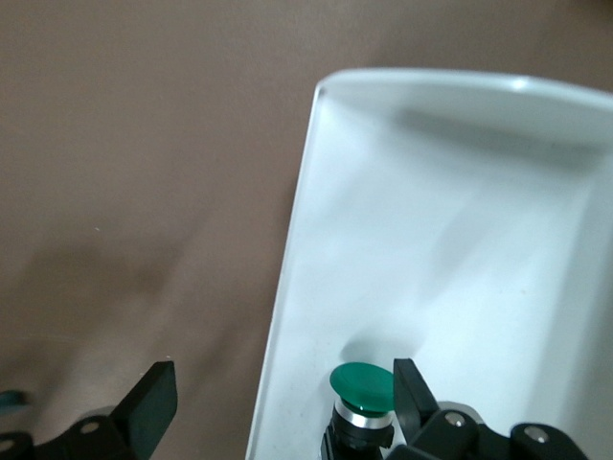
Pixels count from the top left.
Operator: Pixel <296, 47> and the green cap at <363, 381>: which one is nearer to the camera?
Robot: The nearer one is the green cap at <363, 381>.
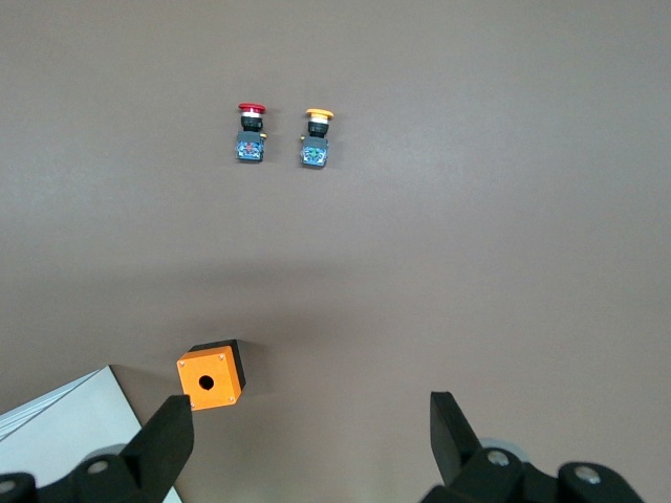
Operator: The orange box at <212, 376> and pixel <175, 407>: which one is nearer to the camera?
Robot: The nearer one is pixel <175, 407>.
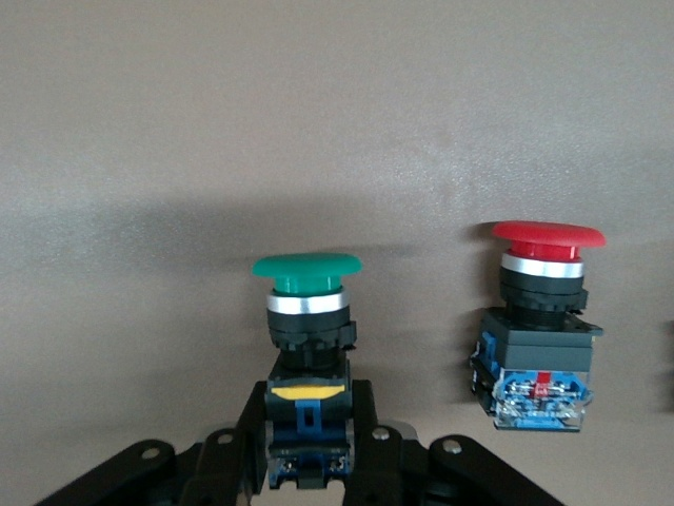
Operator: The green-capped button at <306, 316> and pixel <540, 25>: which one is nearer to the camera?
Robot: The nearer one is the green-capped button at <306, 316>.
